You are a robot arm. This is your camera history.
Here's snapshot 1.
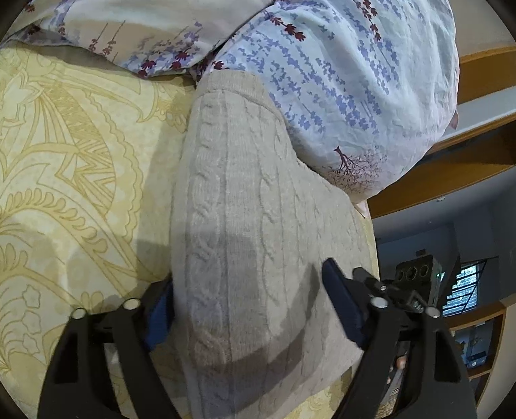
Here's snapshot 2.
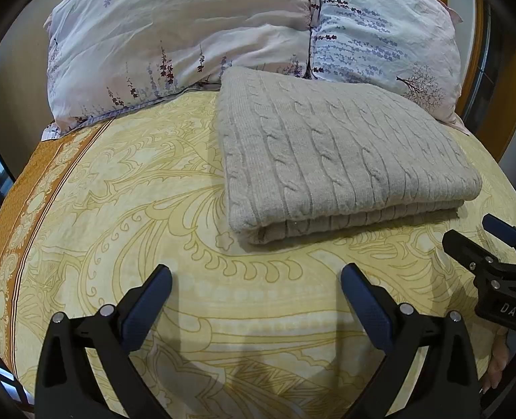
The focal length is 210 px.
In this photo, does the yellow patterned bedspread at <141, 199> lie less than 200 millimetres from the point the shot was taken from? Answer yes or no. yes
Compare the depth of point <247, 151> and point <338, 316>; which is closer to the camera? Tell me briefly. Between point <247, 151> and point <338, 316>, the one closer to the camera is point <338, 316>.
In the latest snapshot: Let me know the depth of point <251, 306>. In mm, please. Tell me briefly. From the lens, point <251, 306> is about 97 millimetres away.
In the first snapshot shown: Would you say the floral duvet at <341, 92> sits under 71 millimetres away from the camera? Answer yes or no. no
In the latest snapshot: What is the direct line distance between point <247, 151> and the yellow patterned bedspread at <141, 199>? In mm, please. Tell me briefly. As the crow flies, point <247, 151> to the yellow patterned bedspread at <141, 199> is 91 millimetres.
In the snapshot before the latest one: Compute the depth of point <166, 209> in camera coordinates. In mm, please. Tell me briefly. The range from the camera to point <166, 209> is 113 millimetres.
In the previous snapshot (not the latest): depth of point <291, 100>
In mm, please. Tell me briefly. The camera sees point <291, 100> at a depth of 156 millimetres.
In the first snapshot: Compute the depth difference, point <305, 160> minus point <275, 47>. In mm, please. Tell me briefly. Relative to the camera, point <305, 160> is deeper than point <275, 47> by 109 millimetres.
